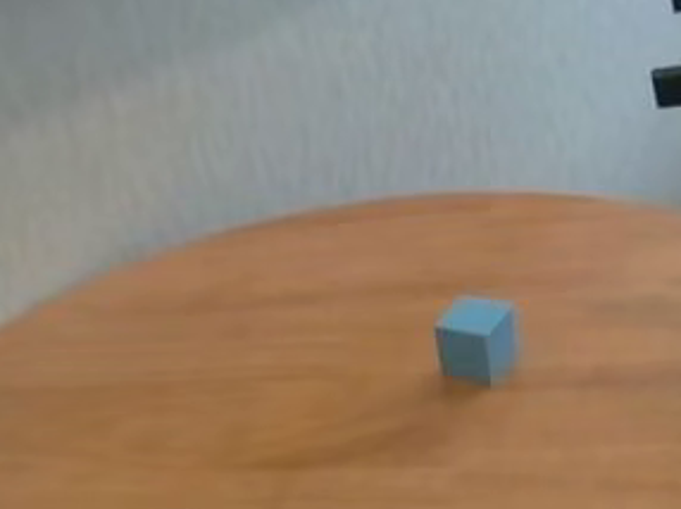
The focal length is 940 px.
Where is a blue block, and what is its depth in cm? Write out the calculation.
Pixel: (472, 334)
Endpoints: (476, 298), (476, 381)
Size in the image = 381 − 298 = 83 px
True size ≈ 4.3 cm
Depth = focal length × true size ÷ size in the image = 940 × 4.3 ÷ 83 = 48.7 cm
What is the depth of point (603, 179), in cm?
130.4
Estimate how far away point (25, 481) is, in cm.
47.1
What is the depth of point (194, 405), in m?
0.51
